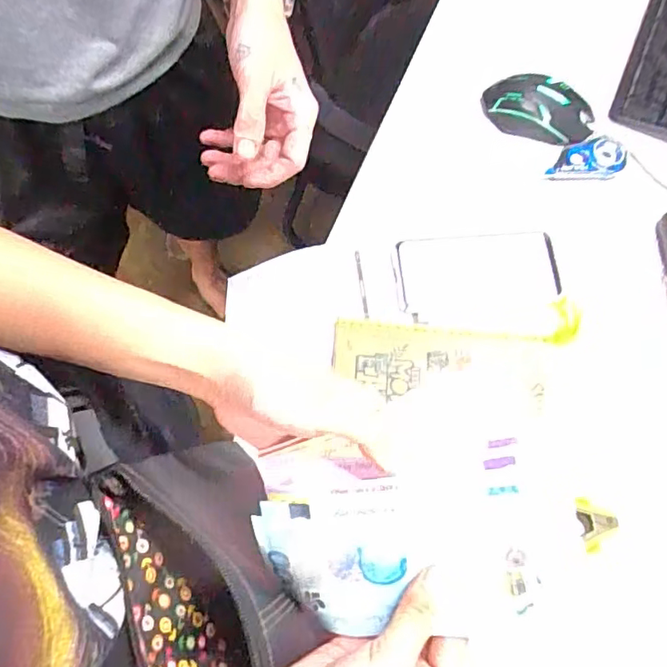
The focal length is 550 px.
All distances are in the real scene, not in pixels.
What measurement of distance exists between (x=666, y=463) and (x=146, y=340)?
18.88 inches

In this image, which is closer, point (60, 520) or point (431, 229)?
point (60, 520)

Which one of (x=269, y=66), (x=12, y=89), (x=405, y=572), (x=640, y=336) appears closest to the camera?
(x=405, y=572)

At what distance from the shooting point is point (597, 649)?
1.373 ft

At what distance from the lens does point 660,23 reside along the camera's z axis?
0.633 m

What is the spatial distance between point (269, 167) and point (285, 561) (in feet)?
0.942

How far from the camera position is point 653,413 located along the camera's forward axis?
0.536m

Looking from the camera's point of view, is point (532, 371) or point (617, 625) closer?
point (617, 625)

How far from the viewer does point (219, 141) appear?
45.0 centimetres

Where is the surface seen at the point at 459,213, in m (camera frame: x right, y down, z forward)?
(0.126, -0.120, 0.551)

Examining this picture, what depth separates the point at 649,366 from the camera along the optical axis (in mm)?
555

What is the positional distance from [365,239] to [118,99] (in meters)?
0.286

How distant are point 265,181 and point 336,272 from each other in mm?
134

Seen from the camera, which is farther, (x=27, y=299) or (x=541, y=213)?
(x=541, y=213)

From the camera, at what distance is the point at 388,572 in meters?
0.287

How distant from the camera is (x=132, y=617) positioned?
298 mm

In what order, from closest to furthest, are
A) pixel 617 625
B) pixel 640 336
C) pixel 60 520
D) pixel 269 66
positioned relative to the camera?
pixel 60 520 → pixel 269 66 → pixel 617 625 → pixel 640 336

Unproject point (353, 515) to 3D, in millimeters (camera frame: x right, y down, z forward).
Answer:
(11, 94, 285)

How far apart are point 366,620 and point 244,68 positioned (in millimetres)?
356

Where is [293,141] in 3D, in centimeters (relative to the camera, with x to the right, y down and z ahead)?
(-3.0, -14.4, 41.3)

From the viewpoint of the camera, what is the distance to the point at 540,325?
1.719 feet

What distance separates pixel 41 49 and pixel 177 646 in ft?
1.562

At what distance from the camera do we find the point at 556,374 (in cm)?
51.5
